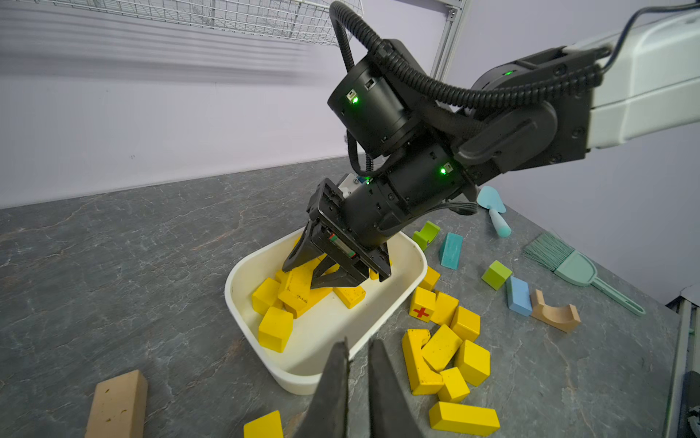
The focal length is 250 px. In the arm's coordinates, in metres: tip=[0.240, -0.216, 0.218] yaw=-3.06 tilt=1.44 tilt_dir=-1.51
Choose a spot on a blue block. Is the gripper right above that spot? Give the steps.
Blue block: at (518, 295)
Spot straight below the gripper: below the image
Offset right in the image ≈ 0.303 m
Offset up in the image ≈ 0.208 m
Image right, in the arm's axes = (cos(yaw), sin(yaw)) = (cos(-3.06), sin(-3.06)) = (-0.997, -0.082)
Image up, in the arm's axes = (-sin(yaw), cos(yaw)) = (0.082, -0.997)
Move = offset right * image right + offset up * image up = 0.303 * (-0.997, -0.082) + 0.208 * (0.082, -0.997) = (-0.285, -0.232) m
New position = tip + move = (0.240, -0.216) + (-0.285, -0.232) = (-0.045, -0.448) m
Distance to move = sqrt((-0.285)^2 + (-0.232)^2) = 0.367 m
Lined up (within 0.02 m)? 0.367 >= 0.02, so no
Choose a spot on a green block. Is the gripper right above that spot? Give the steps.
Green block: at (496, 275)
Spot straight below the gripper: below the image
Offset right in the image ≈ 0.272 m
Offset up in the image ≈ 0.236 m
Image right, in the arm's axes = (cos(yaw), sin(yaw)) = (cos(-3.06), sin(-3.06)) = (-0.997, -0.082)
Image up, in the arm's axes = (-sin(yaw), cos(yaw)) = (0.082, -0.997)
Move = offset right * image right + offset up * image up = 0.272 * (-0.997, -0.082) + 0.236 * (0.082, -0.997) = (-0.252, -0.258) m
New position = tip + move = (0.240, -0.216) + (-0.252, -0.258) = (-0.012, -0.474) m
Distance to move = sqrt((-0.252)^2 + (-0.258)^2) = 0.361 m
Lined up (within 0.02 m)? 0.361 >= 0.02, so no
